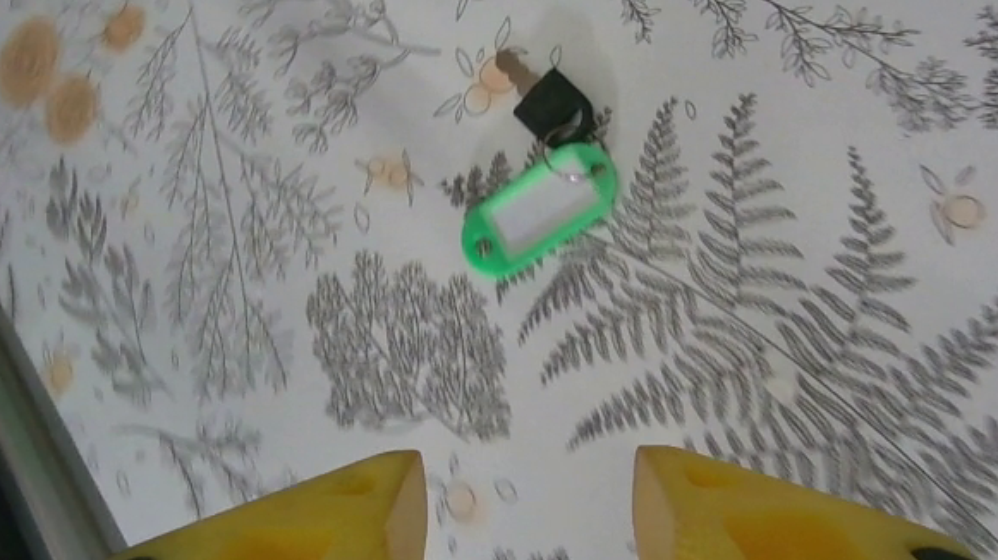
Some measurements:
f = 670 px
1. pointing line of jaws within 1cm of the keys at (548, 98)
No.
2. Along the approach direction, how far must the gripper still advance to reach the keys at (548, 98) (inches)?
Approximately 4.6in.
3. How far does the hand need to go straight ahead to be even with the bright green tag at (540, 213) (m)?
Approximately 0.097m.
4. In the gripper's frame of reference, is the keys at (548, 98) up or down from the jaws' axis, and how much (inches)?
Up 1.0in.
